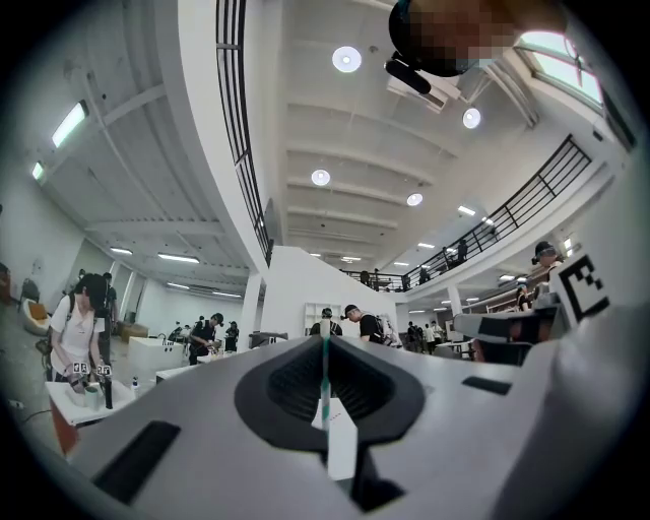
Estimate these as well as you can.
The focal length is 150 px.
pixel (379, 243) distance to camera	9.28 m
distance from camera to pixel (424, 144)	3.98 m
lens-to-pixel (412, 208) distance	6.83 m
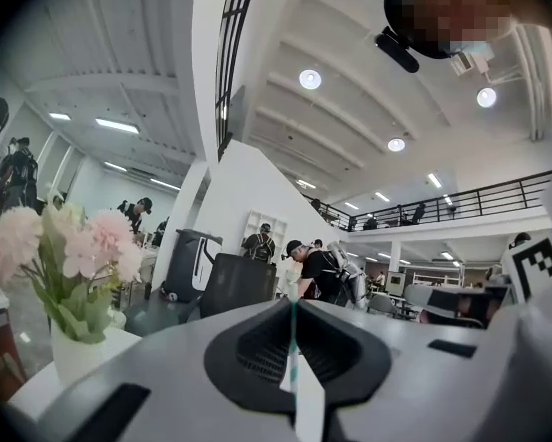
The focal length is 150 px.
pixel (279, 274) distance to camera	3.50 m
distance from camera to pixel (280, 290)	3.59 m
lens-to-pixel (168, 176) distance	4.64 m
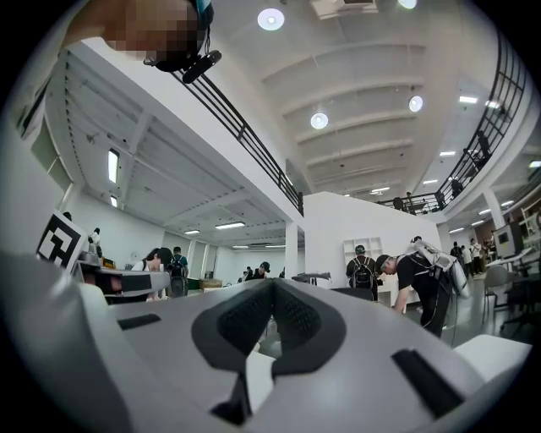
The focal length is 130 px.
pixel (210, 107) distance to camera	1.48 m
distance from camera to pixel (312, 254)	3.63 m
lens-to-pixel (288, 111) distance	3.95 m
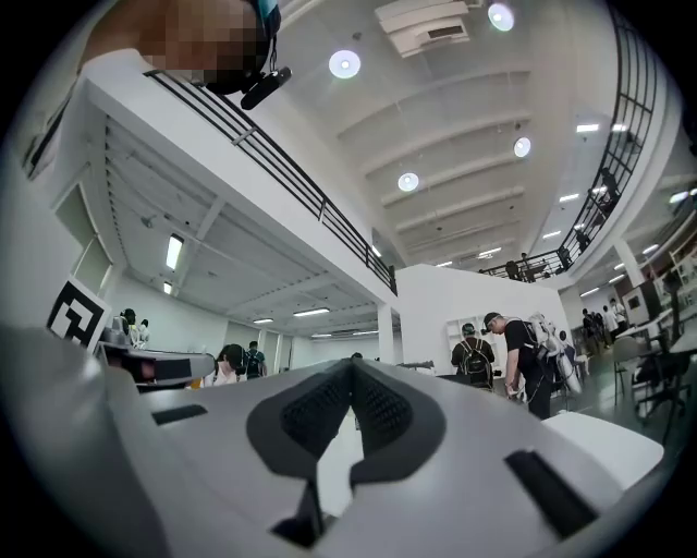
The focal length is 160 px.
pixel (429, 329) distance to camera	3.68 m
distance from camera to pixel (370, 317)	5.81 m
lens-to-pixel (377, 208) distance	5.32 m
